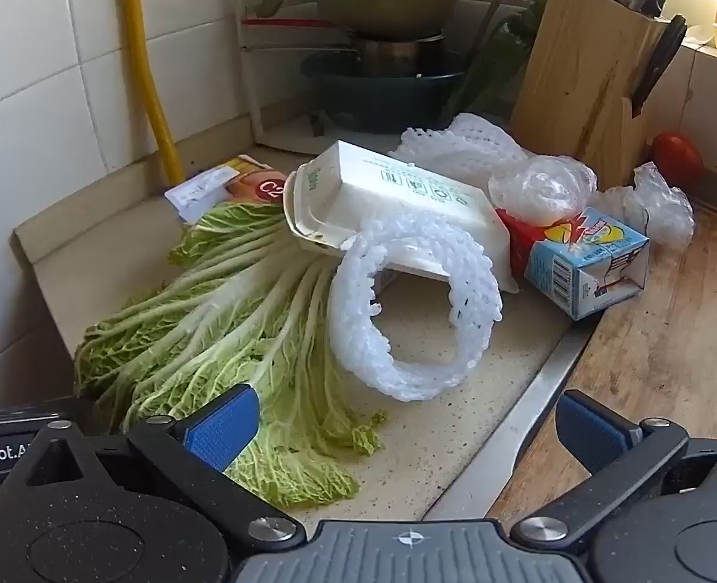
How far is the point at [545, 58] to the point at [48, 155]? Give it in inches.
19.7 in.
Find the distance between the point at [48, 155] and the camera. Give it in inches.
14.4 in.
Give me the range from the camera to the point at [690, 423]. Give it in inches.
7.3 in.
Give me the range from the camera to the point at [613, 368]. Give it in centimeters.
22.3 cm.
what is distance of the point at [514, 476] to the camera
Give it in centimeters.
19.3 cm.
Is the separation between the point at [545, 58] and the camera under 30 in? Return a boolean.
True
